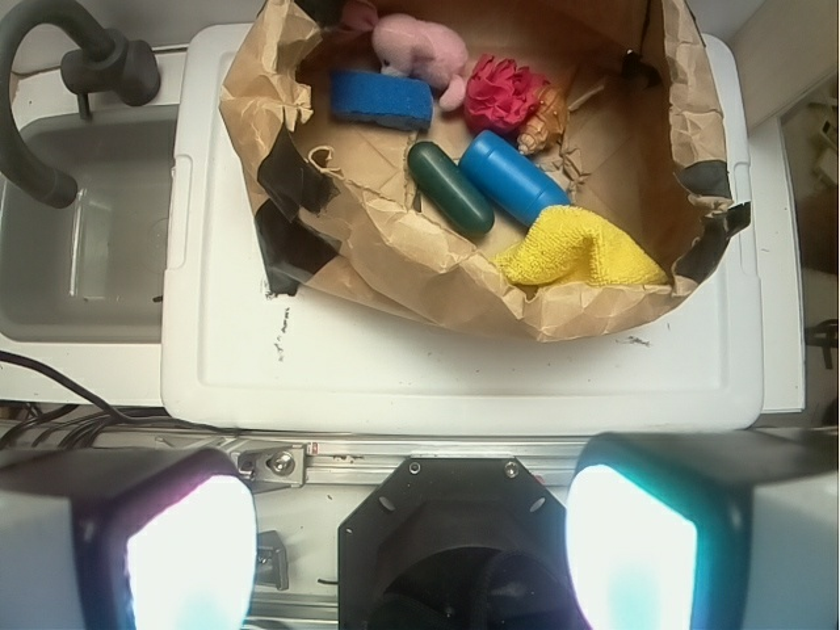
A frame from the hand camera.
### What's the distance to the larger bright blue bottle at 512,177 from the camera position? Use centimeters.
26cm

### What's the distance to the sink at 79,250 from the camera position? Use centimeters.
30cm

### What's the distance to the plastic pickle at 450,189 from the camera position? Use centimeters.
27cm

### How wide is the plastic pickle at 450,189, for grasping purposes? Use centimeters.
3cm

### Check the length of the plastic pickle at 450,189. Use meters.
0.07m

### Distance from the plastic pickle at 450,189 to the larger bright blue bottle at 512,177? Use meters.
0.04m

